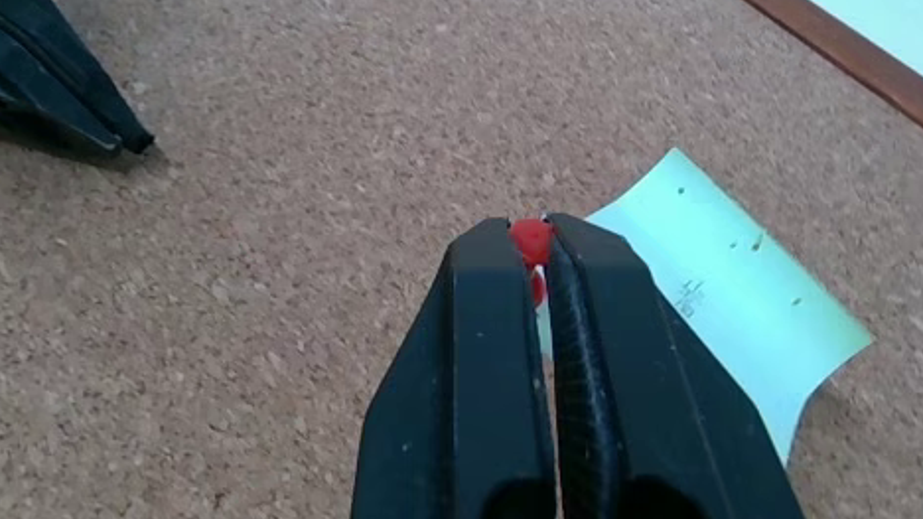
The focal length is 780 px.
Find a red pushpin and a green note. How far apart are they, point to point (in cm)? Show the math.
Red pushpin: at (531, 235), depth ≈ 9.4 cm
Green note: at (781, 334), depth ≈ 14.7 cm
Difference in the image plane ≈ 5.8 cm
Depth difference = 14.7 - 9.4 = 5.3 cm
Total distance = sqrt(difference in the image plane^2 + depth difference^2) = sqrt(5.8^2 + 5.3^2) = 7.9 cm
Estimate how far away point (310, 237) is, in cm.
17.3
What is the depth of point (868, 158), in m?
0.21
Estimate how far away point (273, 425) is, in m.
0.14
